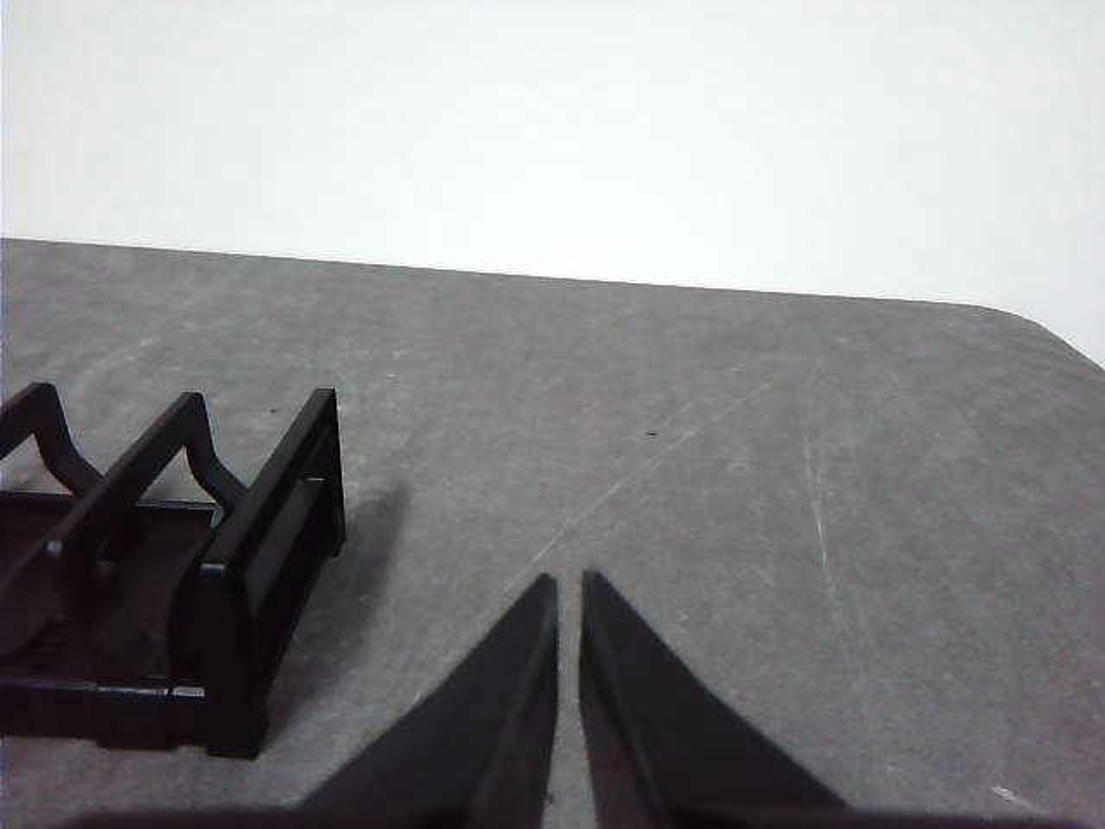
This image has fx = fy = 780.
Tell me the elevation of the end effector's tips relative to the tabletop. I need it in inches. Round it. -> ~6 in
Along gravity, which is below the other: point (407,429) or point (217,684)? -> Point (407,429)
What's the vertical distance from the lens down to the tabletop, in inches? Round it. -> ~9 in
